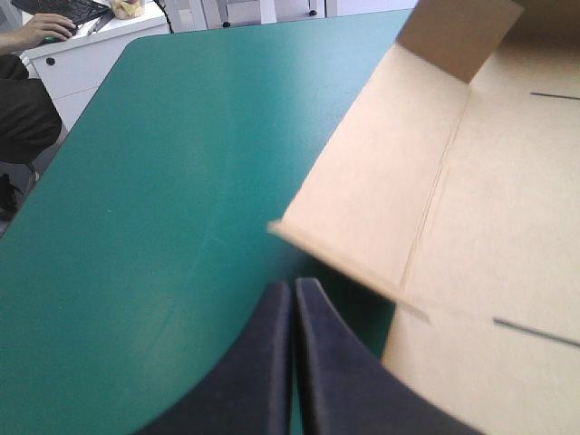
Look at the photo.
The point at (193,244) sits 36.2 cm from the camera.
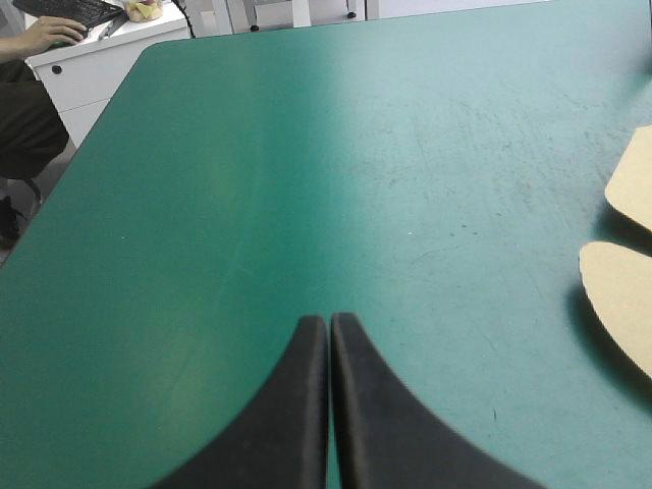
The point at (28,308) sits 35.8 cm from the camera.
